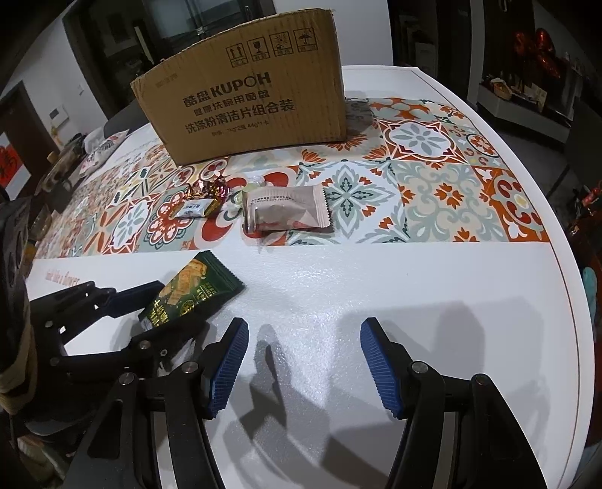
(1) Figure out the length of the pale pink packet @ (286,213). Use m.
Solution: 0.062 meters
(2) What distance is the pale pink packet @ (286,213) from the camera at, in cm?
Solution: 16.0 centimeters
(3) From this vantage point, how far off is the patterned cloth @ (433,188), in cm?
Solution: 17.4 centimeters
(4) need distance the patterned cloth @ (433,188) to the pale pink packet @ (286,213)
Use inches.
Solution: 5.1 inches
